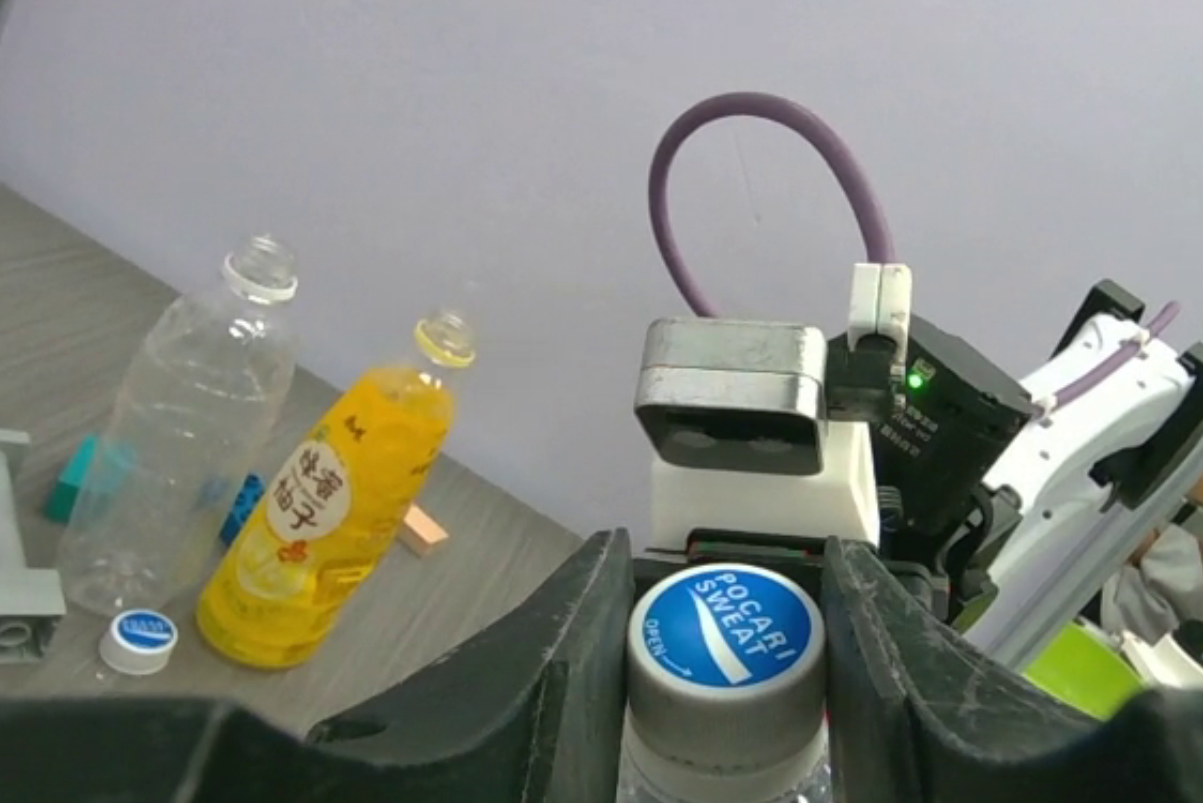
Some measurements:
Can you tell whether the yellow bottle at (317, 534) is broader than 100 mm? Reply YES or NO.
NO

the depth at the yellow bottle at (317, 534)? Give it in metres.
Approx. 0.456 m

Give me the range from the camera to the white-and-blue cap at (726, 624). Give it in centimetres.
Approx. 13.4 cm

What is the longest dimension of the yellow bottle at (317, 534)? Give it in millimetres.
Approx. 215 mm

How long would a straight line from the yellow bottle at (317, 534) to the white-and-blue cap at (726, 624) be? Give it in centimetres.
Approx. 38.3 cm

